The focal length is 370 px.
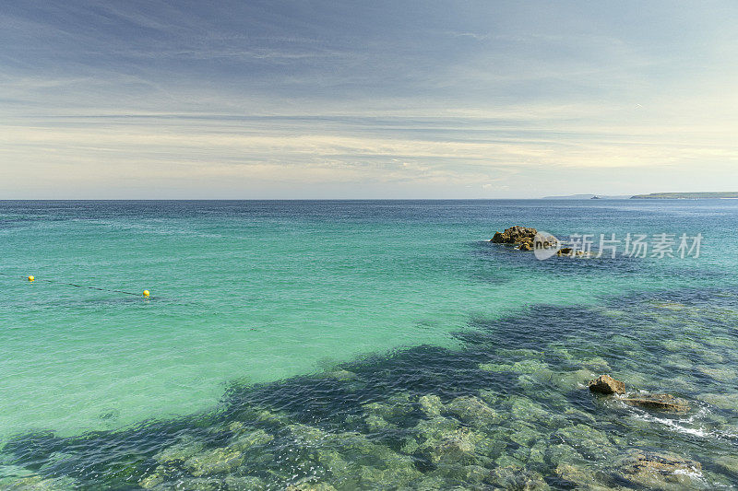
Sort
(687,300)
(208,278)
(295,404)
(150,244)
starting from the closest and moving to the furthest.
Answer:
(295,404), (687,300), (208,278), (150,244)

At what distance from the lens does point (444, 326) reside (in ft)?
86.0

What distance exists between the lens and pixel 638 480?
11.5 m

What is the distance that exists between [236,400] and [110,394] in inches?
240

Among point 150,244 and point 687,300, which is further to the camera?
point 150,244

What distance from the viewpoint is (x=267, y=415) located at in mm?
15664

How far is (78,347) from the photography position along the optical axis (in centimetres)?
2244

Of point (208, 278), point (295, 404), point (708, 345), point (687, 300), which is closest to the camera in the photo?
point (295, 404)

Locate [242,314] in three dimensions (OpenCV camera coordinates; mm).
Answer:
(-9966, 5436, 29047)

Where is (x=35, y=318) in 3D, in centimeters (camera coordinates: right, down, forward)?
(-2462, 538, 2730)

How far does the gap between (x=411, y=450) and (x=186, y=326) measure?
19512 millimetres

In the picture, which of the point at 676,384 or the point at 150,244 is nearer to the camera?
the point at 676,384

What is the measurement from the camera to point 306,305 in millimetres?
31406

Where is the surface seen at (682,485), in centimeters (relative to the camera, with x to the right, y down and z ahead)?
(954, 733, 1126)

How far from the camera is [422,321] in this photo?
27500 mm

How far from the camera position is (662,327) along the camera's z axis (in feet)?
80.6

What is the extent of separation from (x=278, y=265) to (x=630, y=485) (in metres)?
42.7

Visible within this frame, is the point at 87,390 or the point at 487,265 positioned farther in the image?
the point at 487,265

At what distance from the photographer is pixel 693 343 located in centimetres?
2180

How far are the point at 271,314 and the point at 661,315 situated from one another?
1148 inches

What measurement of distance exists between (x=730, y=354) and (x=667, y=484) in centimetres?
1403

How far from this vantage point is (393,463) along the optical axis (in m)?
12.7

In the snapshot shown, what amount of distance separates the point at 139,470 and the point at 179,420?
2.98 m
